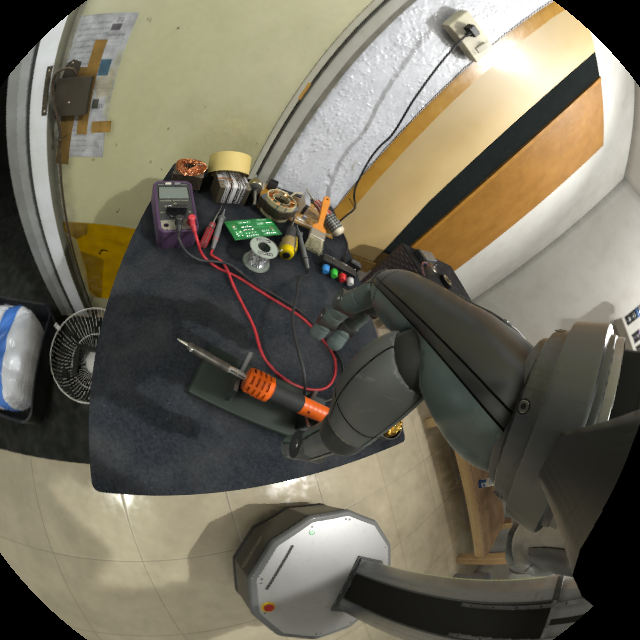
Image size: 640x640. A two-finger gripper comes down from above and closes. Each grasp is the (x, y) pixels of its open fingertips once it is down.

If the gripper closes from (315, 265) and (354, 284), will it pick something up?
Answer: Yes

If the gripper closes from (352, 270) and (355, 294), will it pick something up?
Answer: No

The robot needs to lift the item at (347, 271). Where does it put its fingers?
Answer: [[315, 258], [352, 289]]

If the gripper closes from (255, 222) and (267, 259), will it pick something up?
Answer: No

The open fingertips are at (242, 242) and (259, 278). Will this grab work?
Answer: Yes

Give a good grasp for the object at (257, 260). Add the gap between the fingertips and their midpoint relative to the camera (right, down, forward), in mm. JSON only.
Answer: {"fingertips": [[239, 249], [276, 268]], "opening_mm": 64, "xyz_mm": [-91, -90, 336]}

